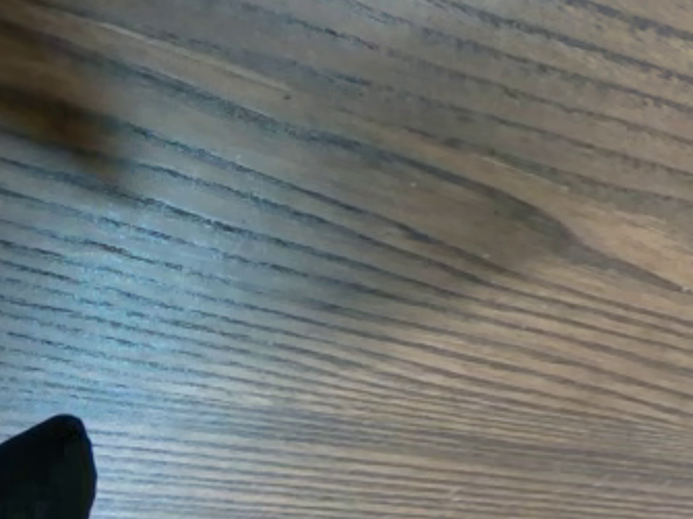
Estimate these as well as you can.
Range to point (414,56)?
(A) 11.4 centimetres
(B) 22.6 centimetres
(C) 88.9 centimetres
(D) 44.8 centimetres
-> A
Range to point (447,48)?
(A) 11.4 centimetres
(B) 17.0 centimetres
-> A
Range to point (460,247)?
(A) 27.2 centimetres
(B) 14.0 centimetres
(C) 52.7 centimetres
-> B
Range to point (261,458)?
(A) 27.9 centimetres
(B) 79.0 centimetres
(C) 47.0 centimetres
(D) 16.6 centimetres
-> D
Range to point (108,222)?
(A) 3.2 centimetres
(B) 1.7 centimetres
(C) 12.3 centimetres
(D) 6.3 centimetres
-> C
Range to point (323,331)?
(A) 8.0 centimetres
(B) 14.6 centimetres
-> B
